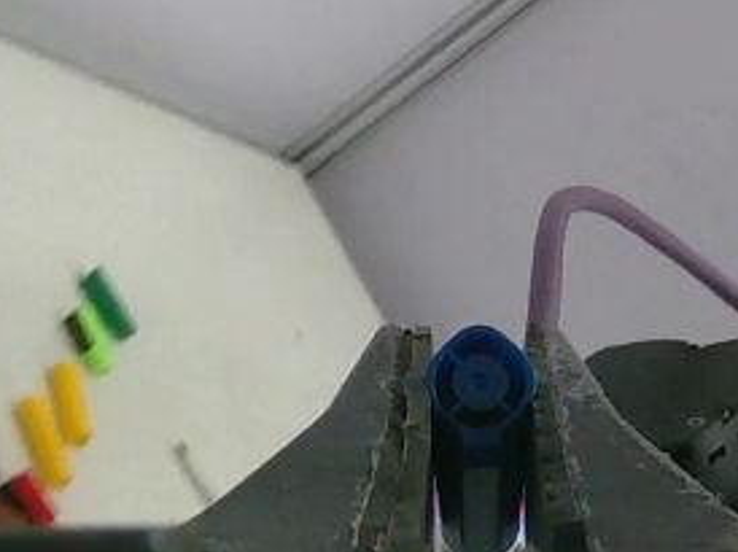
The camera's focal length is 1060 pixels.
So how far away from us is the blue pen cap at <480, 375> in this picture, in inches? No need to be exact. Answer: 5 inches
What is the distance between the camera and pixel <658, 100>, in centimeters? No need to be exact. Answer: 87 centimeters
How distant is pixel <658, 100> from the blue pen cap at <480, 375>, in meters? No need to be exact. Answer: 0.81 meters
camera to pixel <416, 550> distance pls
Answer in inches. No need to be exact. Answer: 4 inches
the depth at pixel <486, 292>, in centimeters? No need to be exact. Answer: 93 centimeters
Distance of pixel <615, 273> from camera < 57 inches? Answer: yep
